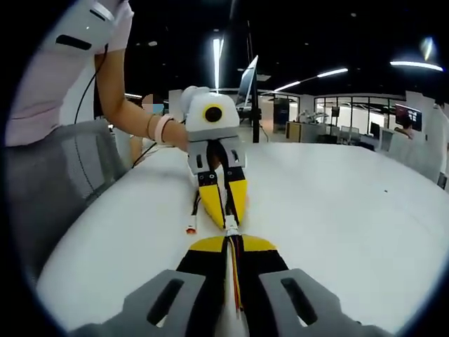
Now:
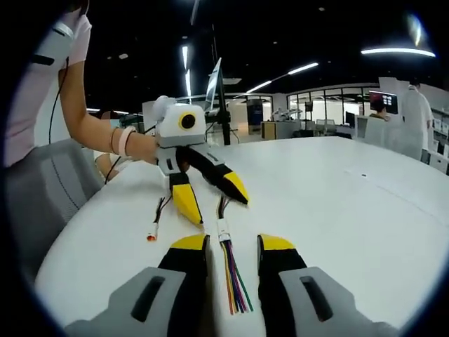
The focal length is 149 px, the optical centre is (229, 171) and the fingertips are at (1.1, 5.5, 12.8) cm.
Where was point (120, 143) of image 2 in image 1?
[156, 130]
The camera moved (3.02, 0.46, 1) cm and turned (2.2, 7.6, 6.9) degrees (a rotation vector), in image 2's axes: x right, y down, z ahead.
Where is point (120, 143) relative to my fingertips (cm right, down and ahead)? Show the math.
Same point in image 1: (156, 130)
Lens distortion: too large to triangulate
Estimated depth ≈ 21.8 cm
Right of the camera ≈ -20.3 cm
Down from the camera ≈ -5.1 cm
From the fingertips = (right, down, depth) - fingertips = (-20.3, -5.1, 21.8) - (1.1, 5.5, 12.8) = (-21.4, -10.6, 9.0) cm
If I closed now, would that point be between the fingertips? no
